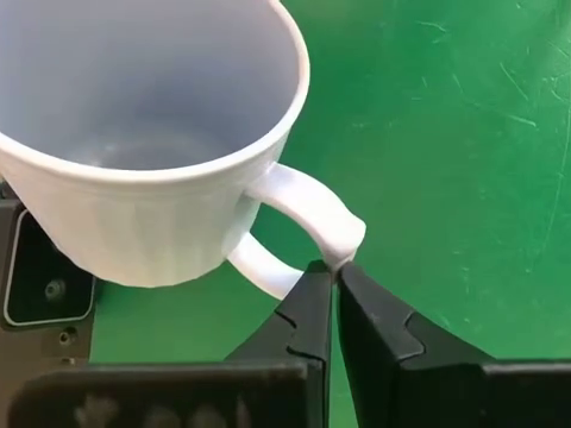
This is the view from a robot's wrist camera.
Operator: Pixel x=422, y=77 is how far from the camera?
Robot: About 18.8 cm from the camera.
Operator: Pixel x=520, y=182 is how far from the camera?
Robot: About 17.2 cm from the camera.
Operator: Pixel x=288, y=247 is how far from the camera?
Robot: About 18.0 cm from the camera.
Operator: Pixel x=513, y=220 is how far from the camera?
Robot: About 16.9 cm from the camera.
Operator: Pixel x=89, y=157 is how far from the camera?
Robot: About 13.6 cm from the camera.
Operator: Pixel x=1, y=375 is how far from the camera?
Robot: About 18.5 cm from the camera.
